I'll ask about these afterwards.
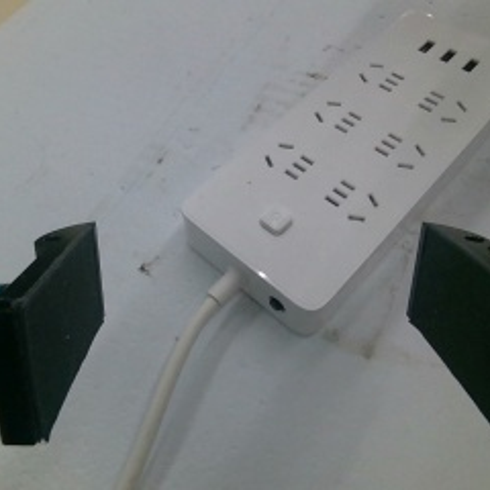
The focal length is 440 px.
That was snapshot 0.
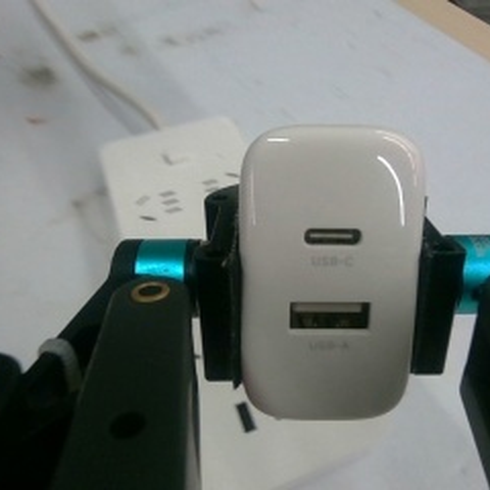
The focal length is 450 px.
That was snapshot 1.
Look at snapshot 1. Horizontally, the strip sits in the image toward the left.
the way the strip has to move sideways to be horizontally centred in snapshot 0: left.
